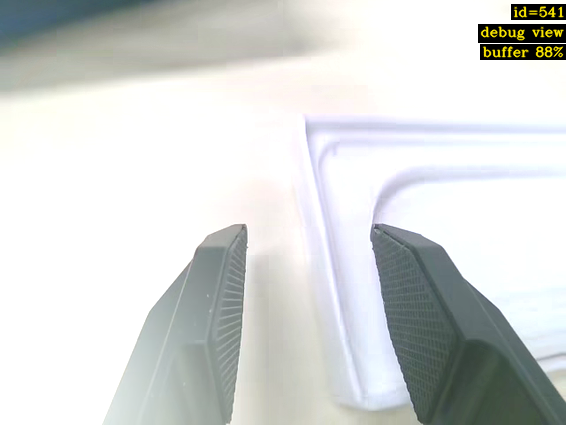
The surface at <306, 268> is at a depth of 10.7cm.
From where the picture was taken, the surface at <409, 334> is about 7.4cm away.
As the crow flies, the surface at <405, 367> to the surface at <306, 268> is 3.9cm.
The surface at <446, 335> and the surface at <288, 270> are 5.2cm apart.
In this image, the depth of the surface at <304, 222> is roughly 11.2cm.
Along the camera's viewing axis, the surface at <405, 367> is 7.7cm out.
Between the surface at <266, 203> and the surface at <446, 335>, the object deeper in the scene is the surface at <266, 203>.
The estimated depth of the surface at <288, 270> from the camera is 10.5cm.
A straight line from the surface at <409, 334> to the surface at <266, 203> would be 5.8cm long.
